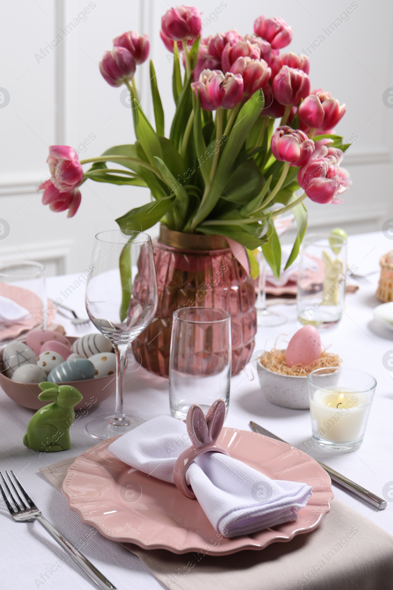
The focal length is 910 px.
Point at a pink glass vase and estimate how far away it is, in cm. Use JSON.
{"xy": [198, 288], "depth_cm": 115.5}
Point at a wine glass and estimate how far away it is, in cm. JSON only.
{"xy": [120, 309], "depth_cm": 101.6}
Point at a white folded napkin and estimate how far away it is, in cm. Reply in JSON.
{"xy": [213, 479], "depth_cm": 87.7}
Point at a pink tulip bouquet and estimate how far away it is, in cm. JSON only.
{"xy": [218, 137], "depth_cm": 110.4}
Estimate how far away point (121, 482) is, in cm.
91.3
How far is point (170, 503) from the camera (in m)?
0.888
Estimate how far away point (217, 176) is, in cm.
112.4
